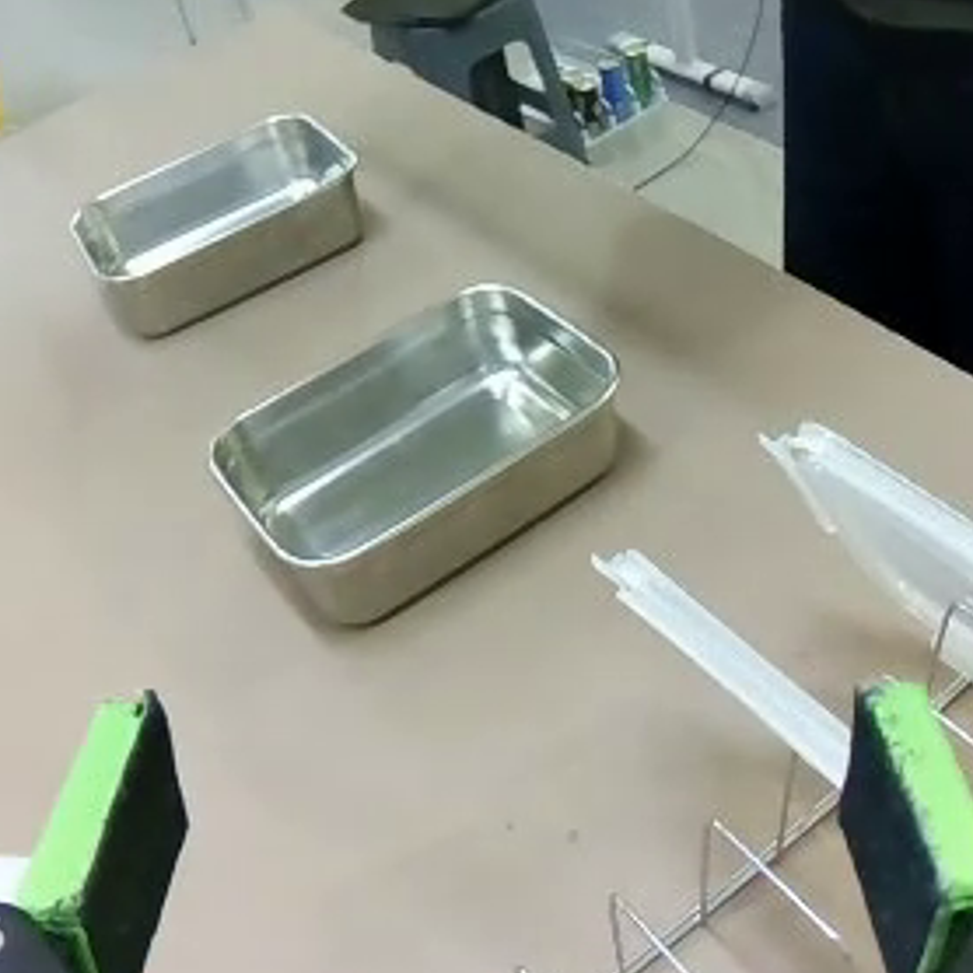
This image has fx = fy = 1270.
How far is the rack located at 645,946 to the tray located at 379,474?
0.298 meters
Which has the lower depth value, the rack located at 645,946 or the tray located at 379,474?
the rack
